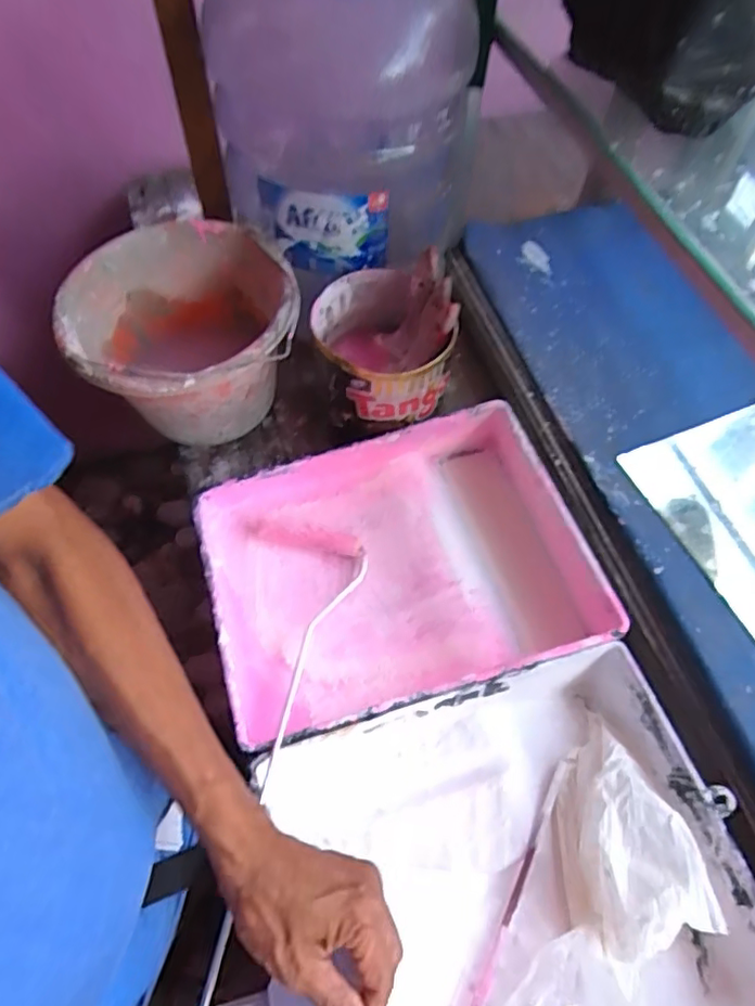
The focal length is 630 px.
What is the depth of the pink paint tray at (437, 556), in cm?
63.6
